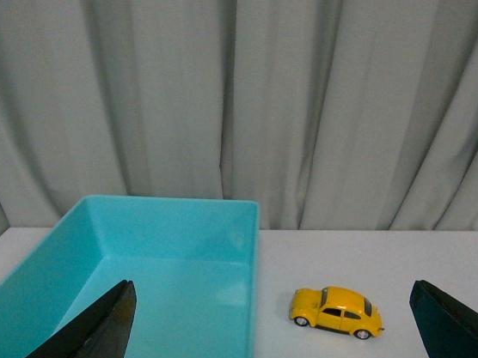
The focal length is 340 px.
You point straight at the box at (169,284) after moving 9.9 centimeters to the left and 24.7 centimeters down.
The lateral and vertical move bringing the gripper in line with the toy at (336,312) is 10.3 centimeters to the right and 22.1 centimeters down.
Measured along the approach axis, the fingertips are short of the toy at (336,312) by 19.8 centimeters.
